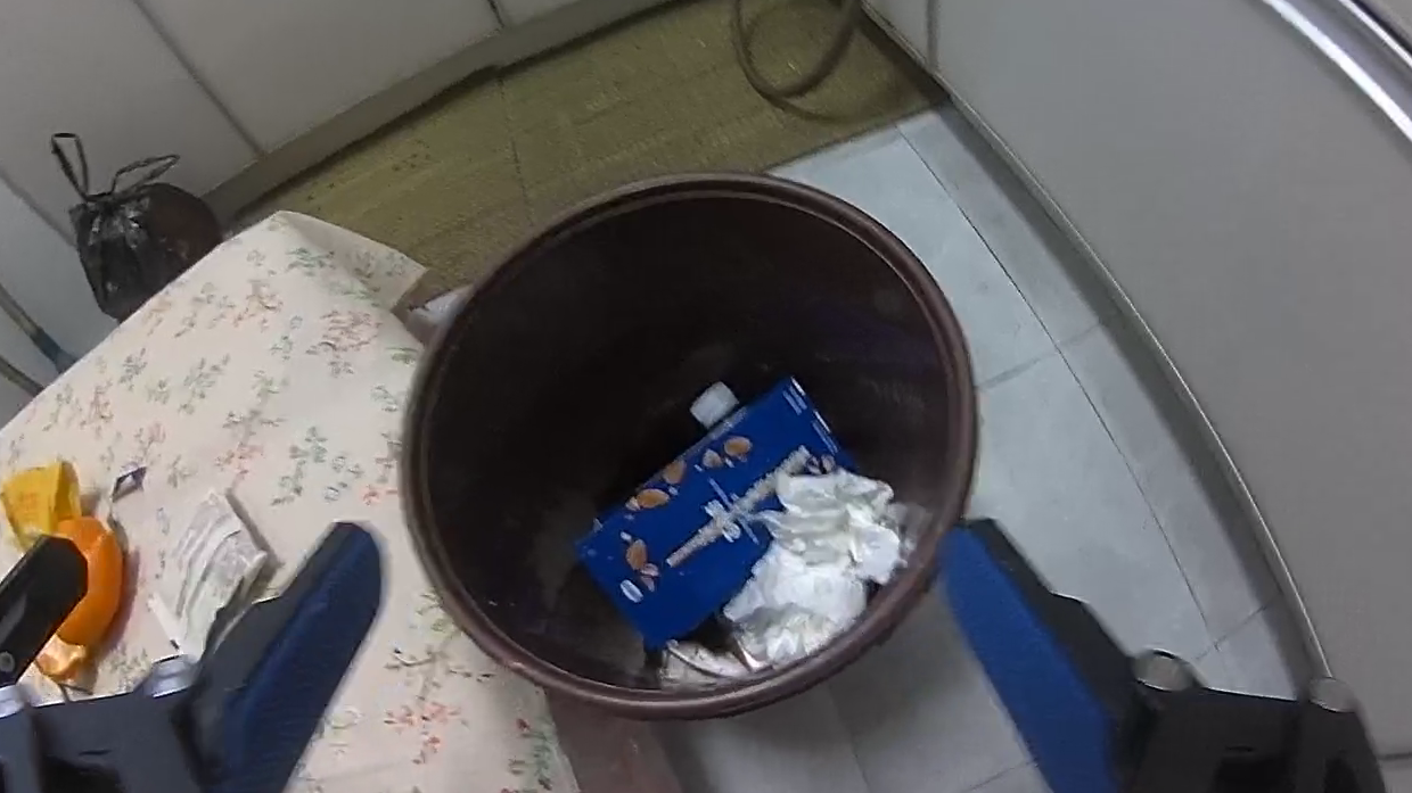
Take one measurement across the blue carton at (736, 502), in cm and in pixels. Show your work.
Actual size ≈ 17.8 cm
Opposite edges: (613, 602), (828, 428)
Apparent size = √((828 − 613)² + (602 − 428)²) = 277 px
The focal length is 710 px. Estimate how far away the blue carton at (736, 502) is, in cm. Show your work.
Depth = focal length × actual size ÷ apparent size = 710 × 17.8 ÷ 277 = 45.6 cm
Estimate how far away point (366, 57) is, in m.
0.825
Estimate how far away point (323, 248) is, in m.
0.490
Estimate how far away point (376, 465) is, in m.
0.346
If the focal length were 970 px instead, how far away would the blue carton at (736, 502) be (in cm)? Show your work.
Depth = focal length × actual size ÷ apparent size = 970 × 17.8 ÷ 277 = 62.3 cm
